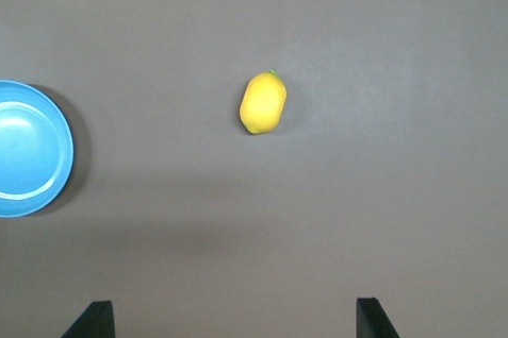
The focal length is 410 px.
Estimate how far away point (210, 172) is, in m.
0.608
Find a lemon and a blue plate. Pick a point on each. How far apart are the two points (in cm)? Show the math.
Lemon: at (262, 105), depth: about 54.2 cm
Blue plate: at (3, 145), depth: about 59.6 cm
Offset in the image plane: about 38.1 cm
Depth offset = 59.6 - 54.2 = 5.4 cm
Distance = sqrt(offset in the image plane^2 + depth offset^2) = sqrt(38.1^2 + 5.4^2) = 38.5 cm
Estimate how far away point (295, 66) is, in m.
0.598
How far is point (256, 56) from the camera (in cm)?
59.7
